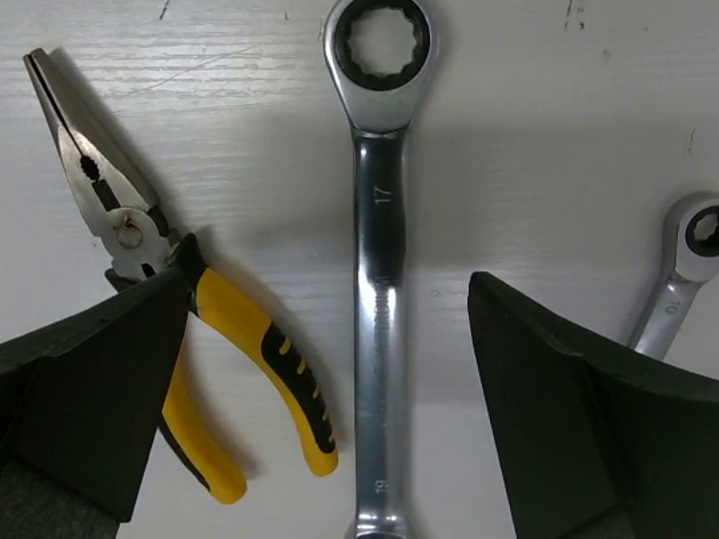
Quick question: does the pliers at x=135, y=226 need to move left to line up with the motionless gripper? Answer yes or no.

no

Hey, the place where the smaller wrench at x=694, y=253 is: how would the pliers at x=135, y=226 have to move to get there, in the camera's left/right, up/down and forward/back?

16.9 cm right, 0.8 cm down and 0.6 cm back

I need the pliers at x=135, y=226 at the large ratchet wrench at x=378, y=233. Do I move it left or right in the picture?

right

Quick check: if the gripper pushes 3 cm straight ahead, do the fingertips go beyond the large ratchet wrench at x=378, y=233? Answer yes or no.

yes

